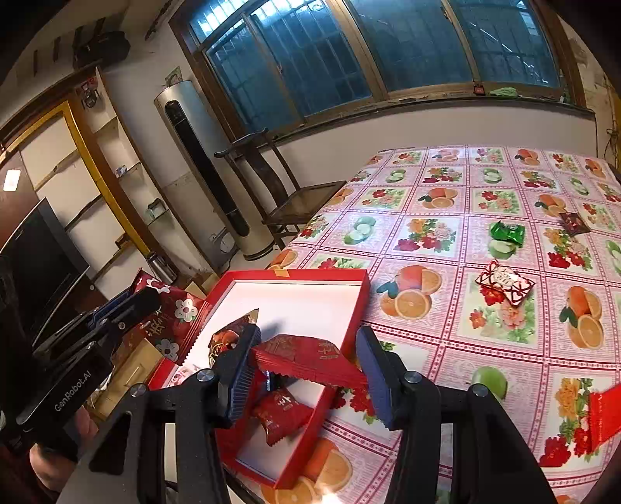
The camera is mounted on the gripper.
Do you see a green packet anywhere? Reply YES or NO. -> YES
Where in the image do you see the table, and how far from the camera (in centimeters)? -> 446,240, 31 cm
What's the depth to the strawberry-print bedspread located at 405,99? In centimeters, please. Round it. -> I can't tell, because I don't see any strawberry-print bedspread.
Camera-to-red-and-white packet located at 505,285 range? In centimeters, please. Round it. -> 20 cm.
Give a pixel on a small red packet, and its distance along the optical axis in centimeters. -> 281,413, 18 cm
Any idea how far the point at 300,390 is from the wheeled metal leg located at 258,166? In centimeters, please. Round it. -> This photo doesn't show any wheeled metal leg.
